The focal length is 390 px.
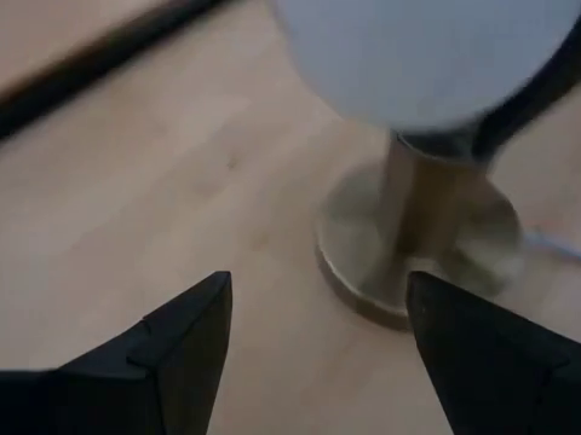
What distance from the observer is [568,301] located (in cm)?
18.5

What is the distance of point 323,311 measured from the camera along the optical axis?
0.188 meters

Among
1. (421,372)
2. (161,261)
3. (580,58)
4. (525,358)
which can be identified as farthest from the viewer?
(161,261)

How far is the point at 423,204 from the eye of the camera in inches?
6.51

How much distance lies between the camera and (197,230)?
0.221 metres

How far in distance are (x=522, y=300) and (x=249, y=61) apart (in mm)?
263

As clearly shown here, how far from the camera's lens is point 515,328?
0.072 metres

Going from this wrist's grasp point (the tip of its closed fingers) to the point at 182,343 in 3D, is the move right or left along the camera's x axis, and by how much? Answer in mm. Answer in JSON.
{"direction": "left", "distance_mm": 27}

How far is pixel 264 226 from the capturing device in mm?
220

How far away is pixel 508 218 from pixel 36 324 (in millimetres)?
245

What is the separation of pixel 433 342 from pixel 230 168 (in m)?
0.185

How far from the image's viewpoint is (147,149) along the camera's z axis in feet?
0.871

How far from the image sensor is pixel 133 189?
243mm

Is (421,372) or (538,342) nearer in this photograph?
(538,342)

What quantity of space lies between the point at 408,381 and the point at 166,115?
23.7 cm

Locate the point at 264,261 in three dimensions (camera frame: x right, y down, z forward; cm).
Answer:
(-1.4, 2.3, 20.6)

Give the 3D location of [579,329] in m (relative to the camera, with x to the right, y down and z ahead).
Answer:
(0.130, 0.051, 0.177)

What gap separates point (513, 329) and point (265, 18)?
36.8 centimetres

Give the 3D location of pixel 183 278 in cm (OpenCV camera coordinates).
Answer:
(-5.6, 3.2, 20.2)

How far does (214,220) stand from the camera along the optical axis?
22.4 cm

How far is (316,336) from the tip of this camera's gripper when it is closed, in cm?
7.9

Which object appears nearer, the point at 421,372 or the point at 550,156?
the point at 421,372

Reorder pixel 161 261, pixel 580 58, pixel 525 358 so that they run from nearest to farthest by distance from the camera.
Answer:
pixel 525 358, pixel 580 58, pixel 161 261

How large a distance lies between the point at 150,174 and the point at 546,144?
9.84 inches

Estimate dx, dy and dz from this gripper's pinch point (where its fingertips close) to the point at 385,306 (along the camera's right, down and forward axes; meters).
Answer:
(0.036, 0.022, 0.075)

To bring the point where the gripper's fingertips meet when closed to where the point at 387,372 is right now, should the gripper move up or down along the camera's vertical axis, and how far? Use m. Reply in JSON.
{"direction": "down", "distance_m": 0.047}
